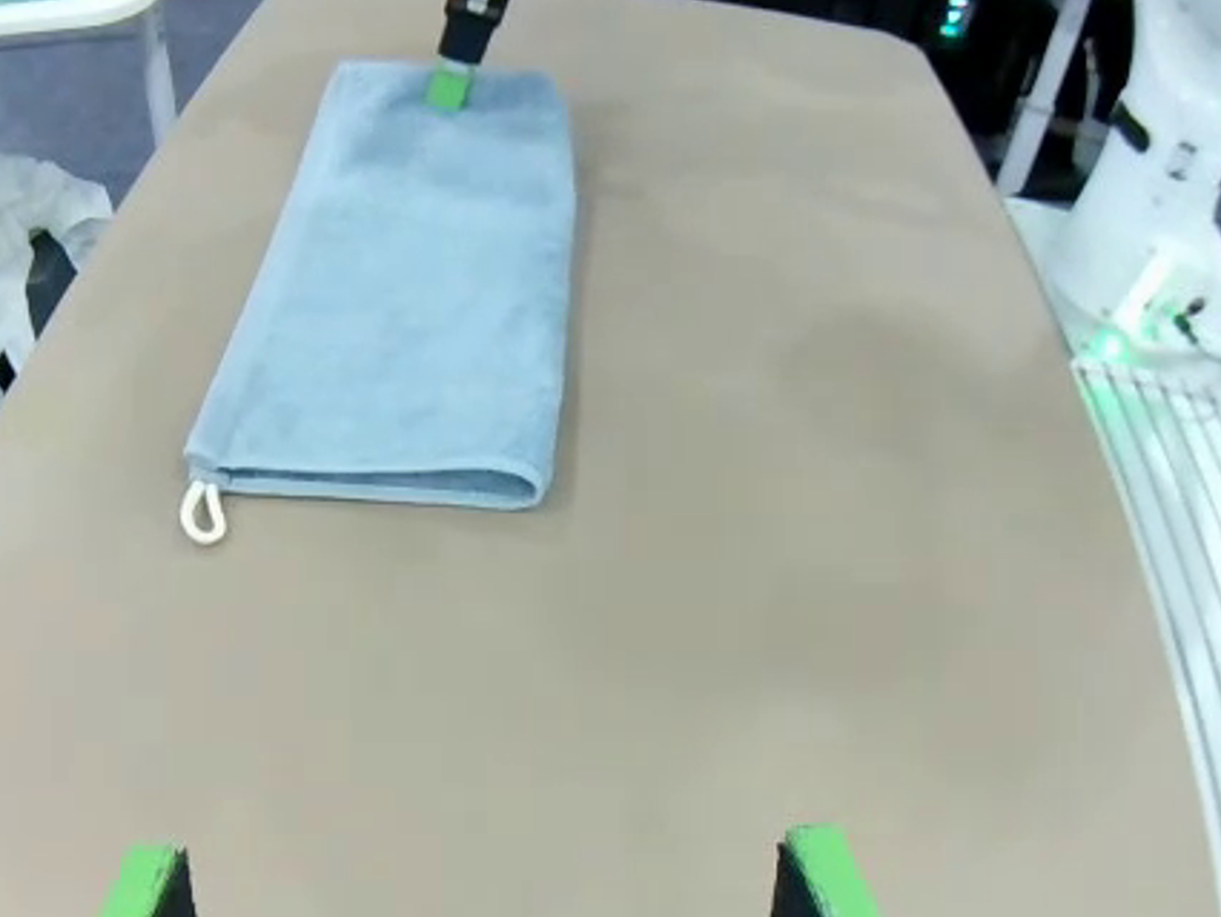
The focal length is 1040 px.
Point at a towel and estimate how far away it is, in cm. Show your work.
Location: (394, 356)
Opposite edges: (249, 298), (566, 319)
Size in the image = sqrt((566 - 249)^2 + (319 - 298)^2) = 318 px
Actual size ≈ 17.5 cm
Depth = focal length * actual size / size in the image = 1040 * 17.5 / 318 = 57.2 cm
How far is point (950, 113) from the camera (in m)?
0.74
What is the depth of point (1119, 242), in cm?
74.3
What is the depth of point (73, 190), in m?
1.36
